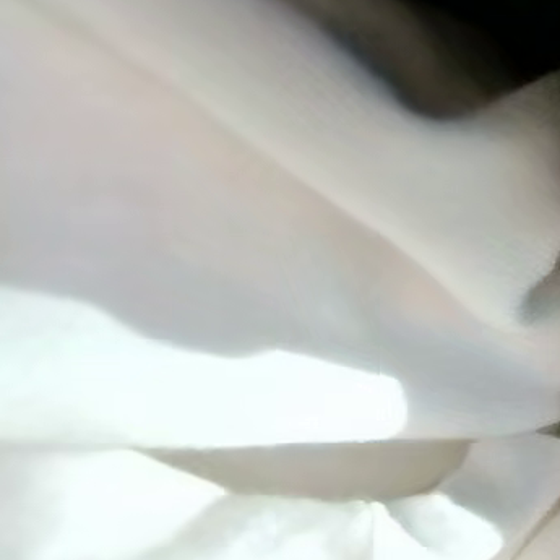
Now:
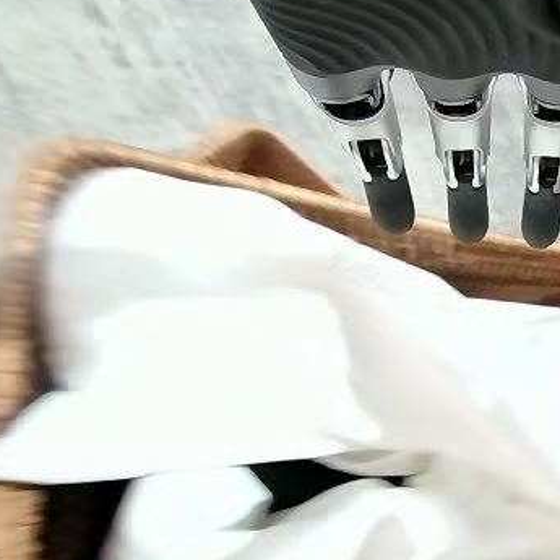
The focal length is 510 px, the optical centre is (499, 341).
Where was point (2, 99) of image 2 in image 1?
out of view
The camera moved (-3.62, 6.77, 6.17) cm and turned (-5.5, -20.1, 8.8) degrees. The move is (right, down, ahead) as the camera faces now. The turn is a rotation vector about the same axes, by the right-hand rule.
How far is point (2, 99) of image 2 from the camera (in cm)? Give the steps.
Same point in image 1: out of view, so can't triangulate
Depth ≈ 43.3 cm
